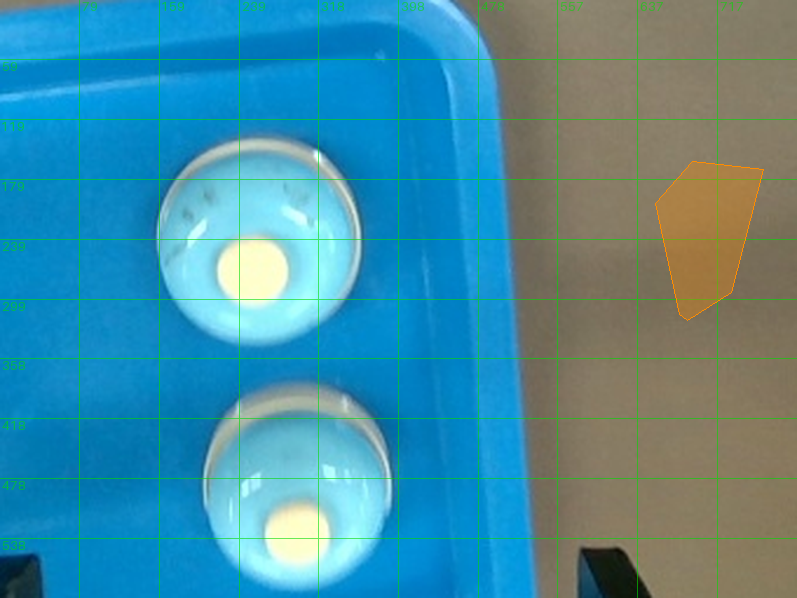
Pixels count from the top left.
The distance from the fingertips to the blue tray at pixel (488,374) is 5.1 in.
